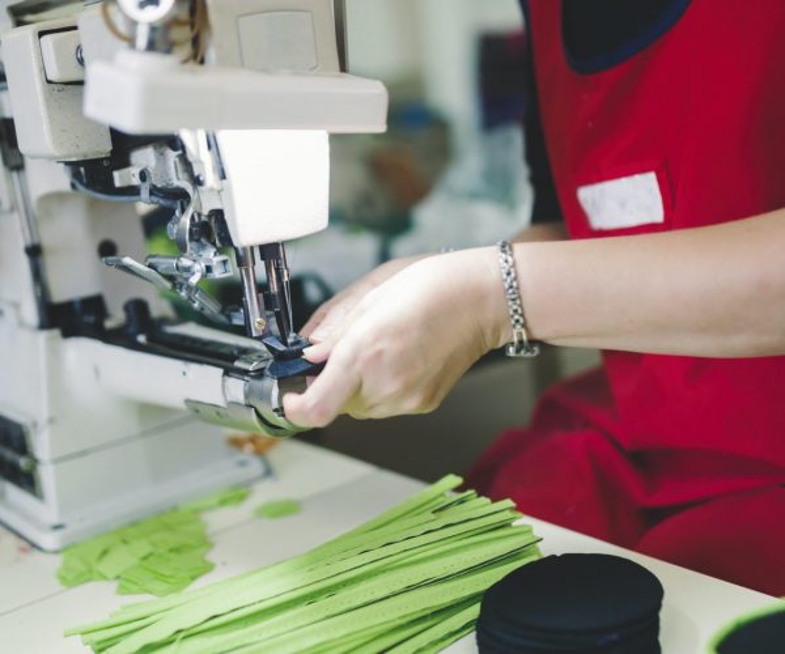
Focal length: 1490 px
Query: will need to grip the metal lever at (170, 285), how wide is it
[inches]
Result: That'd be about 0.6 in.
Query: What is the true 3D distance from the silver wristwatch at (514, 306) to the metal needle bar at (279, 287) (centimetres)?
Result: About 13.1 cm.
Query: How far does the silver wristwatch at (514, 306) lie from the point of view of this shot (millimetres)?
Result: The silver wristwatch at (514, 306) sits about 804 mm away.
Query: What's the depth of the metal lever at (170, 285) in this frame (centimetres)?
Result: The camera is 86.0 cm from the metal lever at (170, 285).
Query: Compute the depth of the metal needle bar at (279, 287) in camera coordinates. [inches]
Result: Around 32.5 in.
